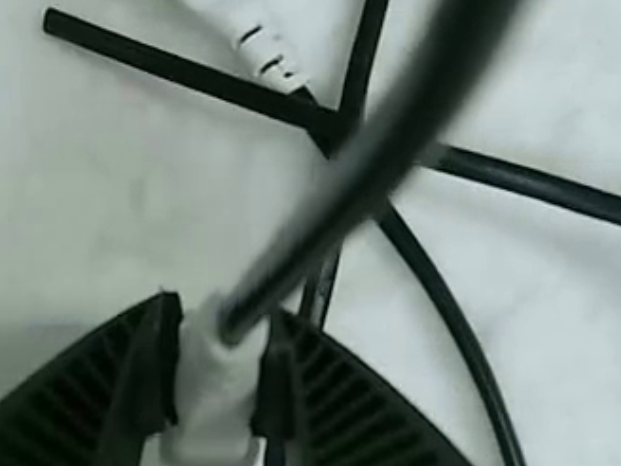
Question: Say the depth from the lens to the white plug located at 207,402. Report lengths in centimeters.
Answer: 12.5 cm

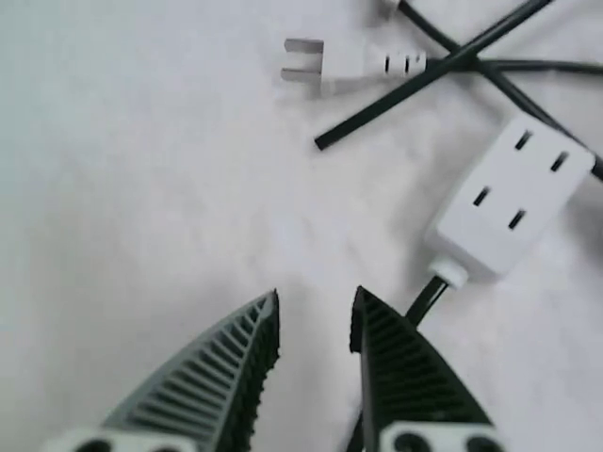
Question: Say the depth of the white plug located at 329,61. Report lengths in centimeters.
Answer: 16.1 cm

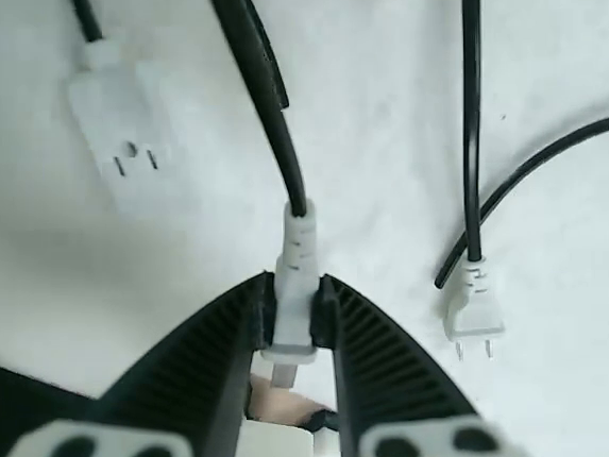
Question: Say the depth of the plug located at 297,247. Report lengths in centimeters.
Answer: 12.7 cm

